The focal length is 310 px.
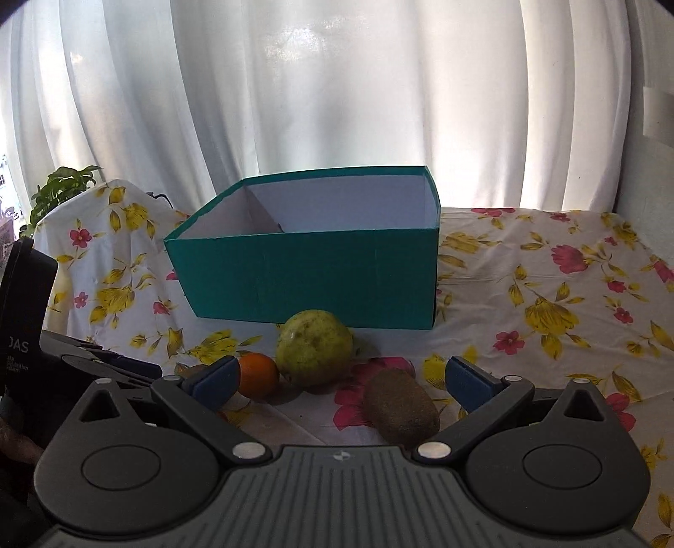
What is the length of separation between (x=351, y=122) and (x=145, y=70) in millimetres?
448

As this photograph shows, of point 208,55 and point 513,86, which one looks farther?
point 208,55

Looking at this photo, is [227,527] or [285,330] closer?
[227,527]

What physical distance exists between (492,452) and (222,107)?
60.4cm

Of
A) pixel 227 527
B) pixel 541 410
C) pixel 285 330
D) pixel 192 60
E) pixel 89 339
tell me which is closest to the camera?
pixel 227 527

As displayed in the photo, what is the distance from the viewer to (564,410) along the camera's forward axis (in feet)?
0.201

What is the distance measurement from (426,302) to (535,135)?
389 millimetres

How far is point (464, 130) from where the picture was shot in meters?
0.452

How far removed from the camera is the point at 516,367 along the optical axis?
0.245 m

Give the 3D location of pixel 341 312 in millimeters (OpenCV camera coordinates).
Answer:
(0, 28, 308)

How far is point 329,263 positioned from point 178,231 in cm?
19.0

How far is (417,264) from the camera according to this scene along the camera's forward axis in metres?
0.261

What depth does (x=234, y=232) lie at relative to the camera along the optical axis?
45.0 cm

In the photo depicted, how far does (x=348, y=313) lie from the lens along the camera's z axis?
0.307 m

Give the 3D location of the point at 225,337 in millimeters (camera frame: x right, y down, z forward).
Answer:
(-129, 60, 328)

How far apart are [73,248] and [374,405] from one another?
0.532 meters

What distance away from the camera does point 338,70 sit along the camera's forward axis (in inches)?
16.77

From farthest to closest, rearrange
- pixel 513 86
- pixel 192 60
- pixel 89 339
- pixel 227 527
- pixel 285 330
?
pixel 192 60, pixel 513 86, pixel 89 339, pixel 285 330, pixel 227 527

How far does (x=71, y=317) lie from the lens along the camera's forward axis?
341mm

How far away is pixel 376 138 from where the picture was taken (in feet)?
1.623

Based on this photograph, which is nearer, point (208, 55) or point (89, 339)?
point (89, 339)

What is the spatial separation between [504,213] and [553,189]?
0.396ft

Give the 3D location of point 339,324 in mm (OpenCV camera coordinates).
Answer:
(-2, 34, 258)
